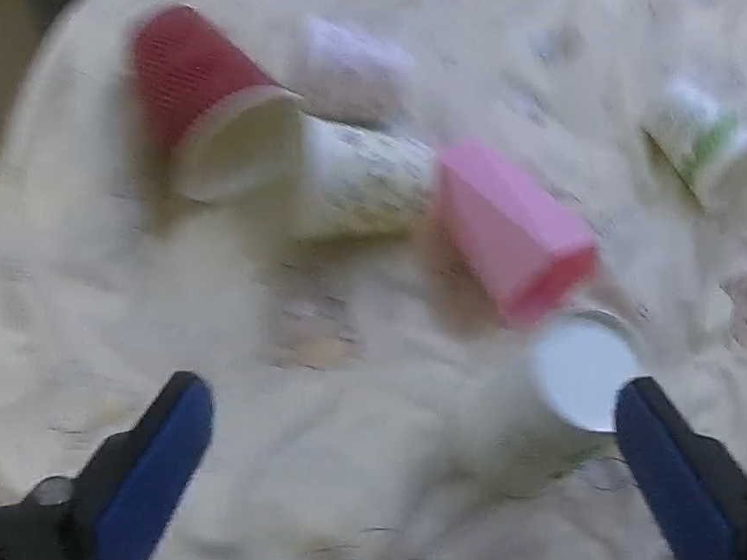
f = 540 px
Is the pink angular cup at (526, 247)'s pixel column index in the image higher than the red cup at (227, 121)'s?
yes

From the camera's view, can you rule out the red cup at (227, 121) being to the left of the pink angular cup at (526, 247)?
no

